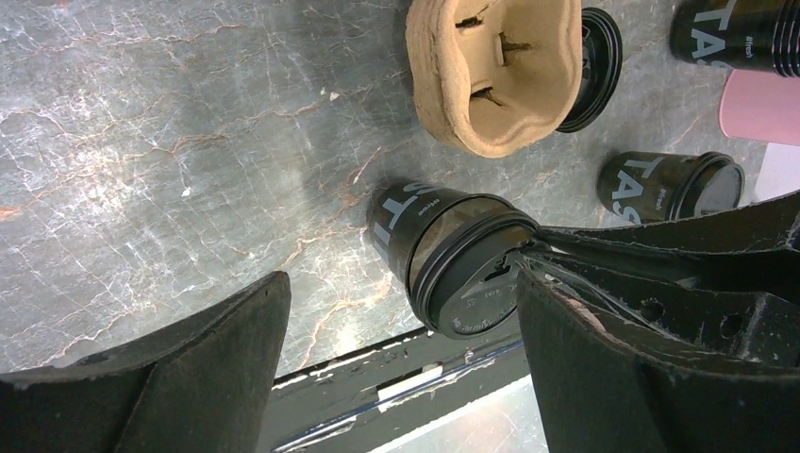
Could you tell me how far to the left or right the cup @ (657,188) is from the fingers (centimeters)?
right by 22.4
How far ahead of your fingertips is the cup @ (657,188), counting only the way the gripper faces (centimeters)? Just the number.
17.2
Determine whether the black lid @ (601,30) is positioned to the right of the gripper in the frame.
Yes.
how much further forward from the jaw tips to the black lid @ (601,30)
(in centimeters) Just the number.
24.8
